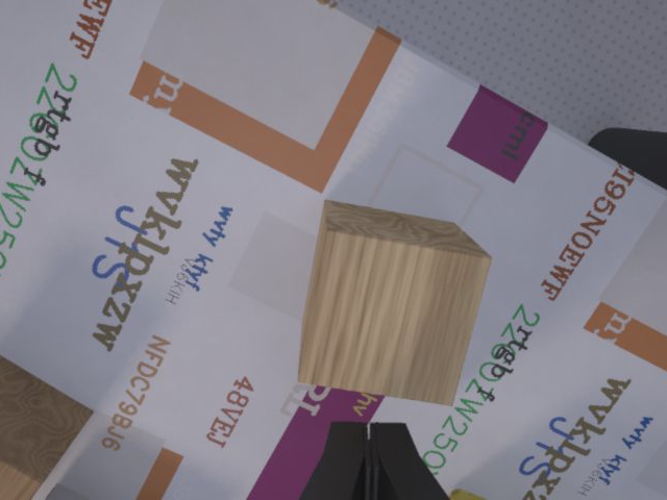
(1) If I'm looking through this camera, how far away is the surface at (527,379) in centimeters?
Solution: 19.1
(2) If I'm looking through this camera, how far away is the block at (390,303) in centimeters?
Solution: 13.9
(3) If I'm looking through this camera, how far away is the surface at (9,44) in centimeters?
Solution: 15.9
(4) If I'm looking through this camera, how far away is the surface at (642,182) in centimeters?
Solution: 17.5
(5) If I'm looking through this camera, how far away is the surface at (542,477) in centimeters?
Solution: 20.1
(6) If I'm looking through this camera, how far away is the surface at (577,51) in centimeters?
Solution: 89.2
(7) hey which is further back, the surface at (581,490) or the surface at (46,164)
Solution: surface at (581,490)
